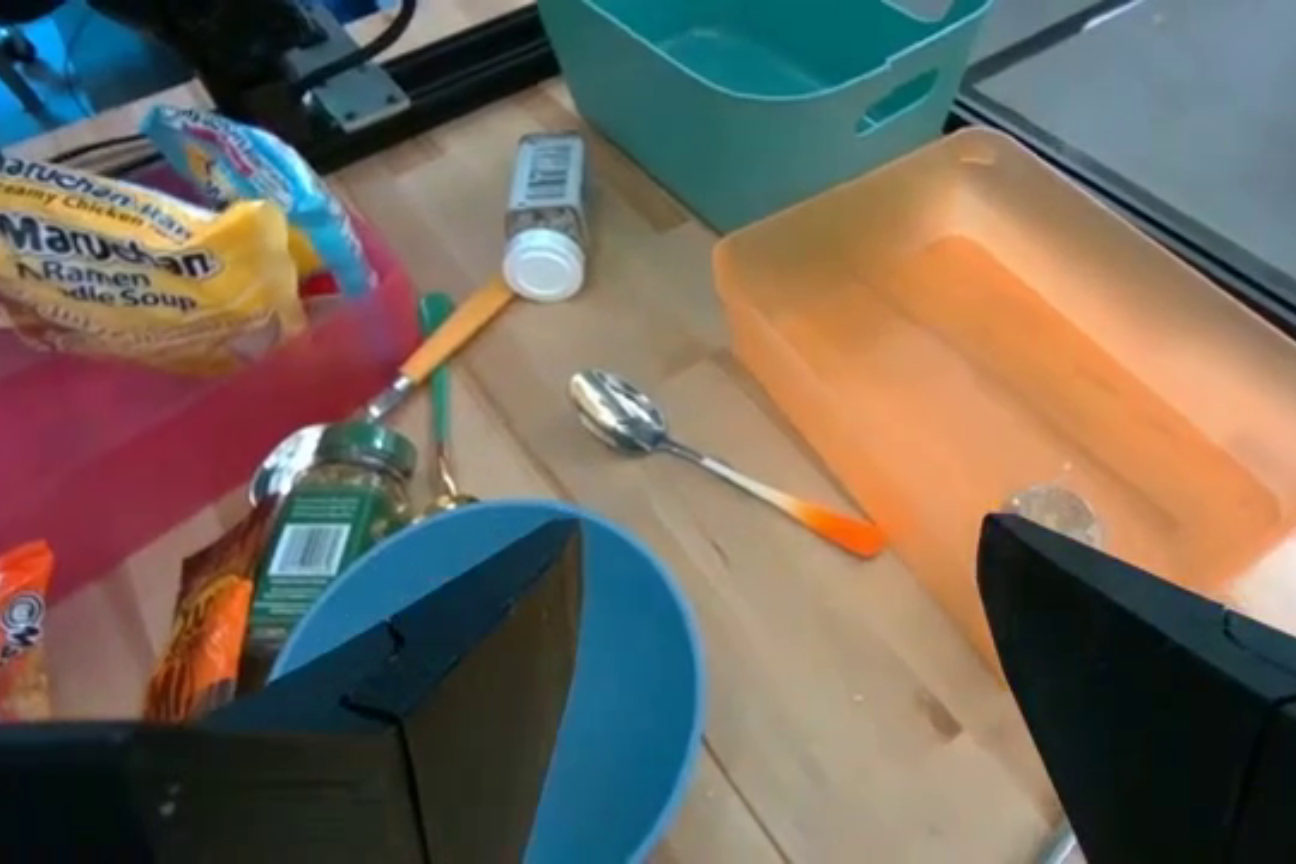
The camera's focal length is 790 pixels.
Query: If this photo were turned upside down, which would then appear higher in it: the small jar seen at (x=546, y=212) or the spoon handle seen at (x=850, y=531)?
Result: The spoon handle
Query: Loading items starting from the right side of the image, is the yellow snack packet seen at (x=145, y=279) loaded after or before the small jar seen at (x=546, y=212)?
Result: After
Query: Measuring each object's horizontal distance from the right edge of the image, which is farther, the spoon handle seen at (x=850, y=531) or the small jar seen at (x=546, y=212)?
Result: The small jar
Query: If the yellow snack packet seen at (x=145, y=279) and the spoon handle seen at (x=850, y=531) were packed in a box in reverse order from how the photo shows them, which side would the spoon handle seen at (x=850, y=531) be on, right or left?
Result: Left
